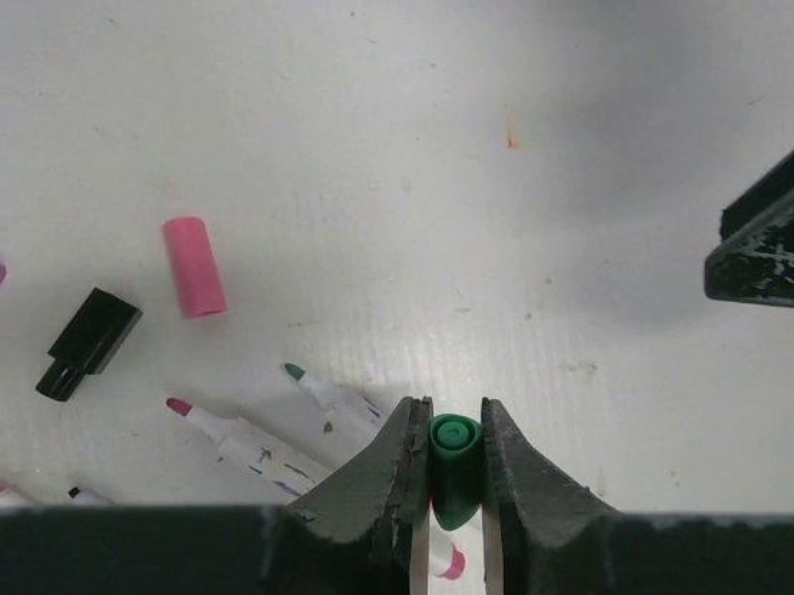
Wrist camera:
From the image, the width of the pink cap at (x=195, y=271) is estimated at 0.013 m.
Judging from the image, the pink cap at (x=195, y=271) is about 0.031 m long.
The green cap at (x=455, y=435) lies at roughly 0.121 m from the camera.
